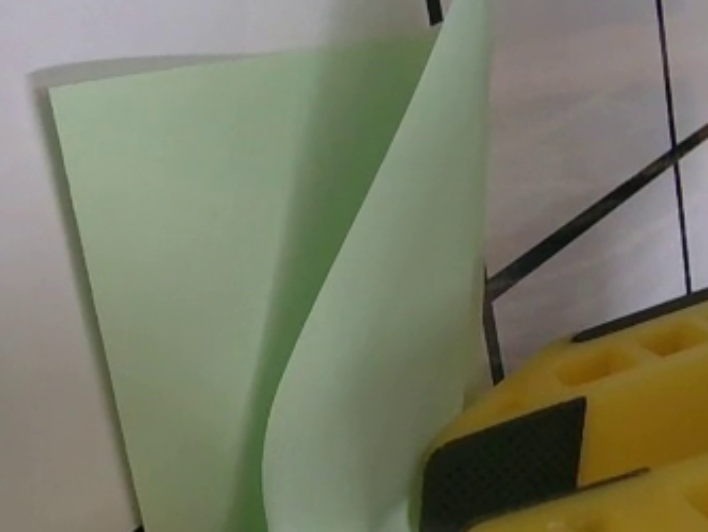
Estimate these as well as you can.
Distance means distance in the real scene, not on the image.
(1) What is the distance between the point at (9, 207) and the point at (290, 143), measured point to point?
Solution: 40mm
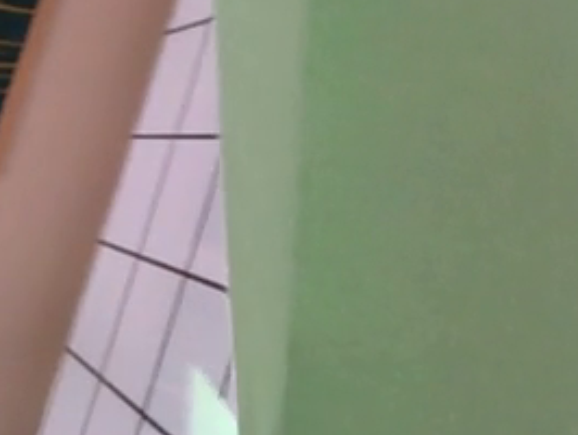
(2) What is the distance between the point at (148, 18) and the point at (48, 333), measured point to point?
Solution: 314mm
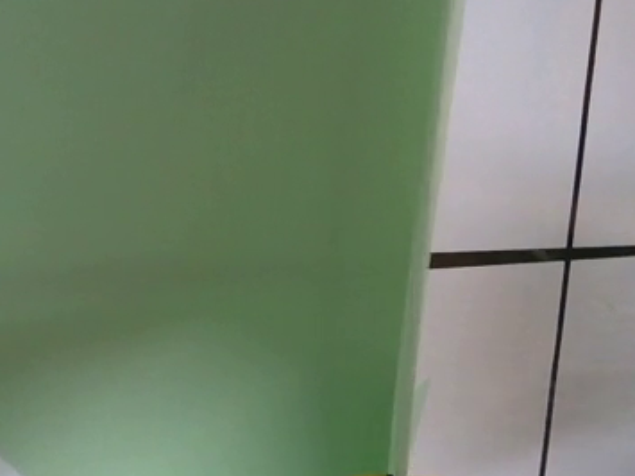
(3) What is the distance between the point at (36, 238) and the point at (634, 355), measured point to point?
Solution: 221mm
